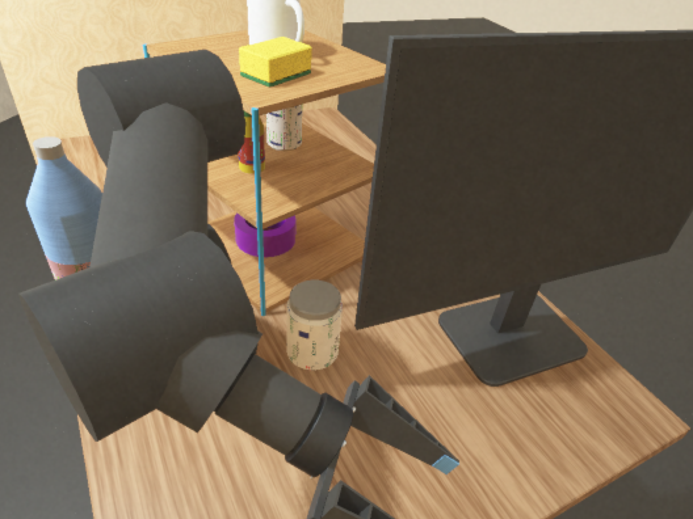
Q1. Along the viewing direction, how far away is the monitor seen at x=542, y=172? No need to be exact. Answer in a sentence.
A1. The depth is 65 cm.

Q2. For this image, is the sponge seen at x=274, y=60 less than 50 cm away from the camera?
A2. Nope

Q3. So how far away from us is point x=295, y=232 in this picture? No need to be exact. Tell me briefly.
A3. About 105 cm.

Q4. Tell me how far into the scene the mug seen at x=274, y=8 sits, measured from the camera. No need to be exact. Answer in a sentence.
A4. I'd say 76 cm.

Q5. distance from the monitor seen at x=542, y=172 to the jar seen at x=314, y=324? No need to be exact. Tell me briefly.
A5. Roughly 36 cm in a straight line.

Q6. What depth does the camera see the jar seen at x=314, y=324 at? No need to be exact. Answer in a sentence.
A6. It's 72 cm away.

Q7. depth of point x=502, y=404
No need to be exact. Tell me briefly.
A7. Approximately 77 cm.

